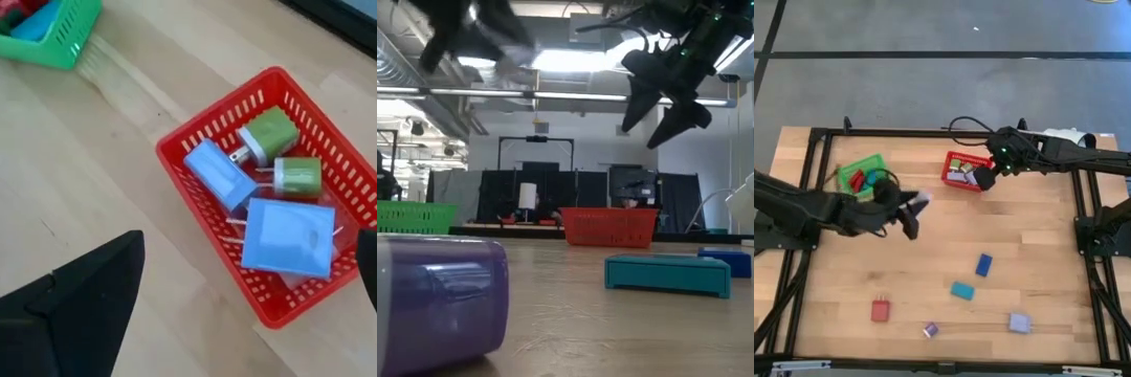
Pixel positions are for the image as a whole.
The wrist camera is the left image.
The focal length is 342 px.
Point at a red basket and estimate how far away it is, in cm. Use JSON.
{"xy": [292, 189], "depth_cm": 25.3}
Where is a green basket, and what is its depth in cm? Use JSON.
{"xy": [14, 24], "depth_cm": 37.4}
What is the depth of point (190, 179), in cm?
26.7
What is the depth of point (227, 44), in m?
0.34
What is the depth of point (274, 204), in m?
0.22
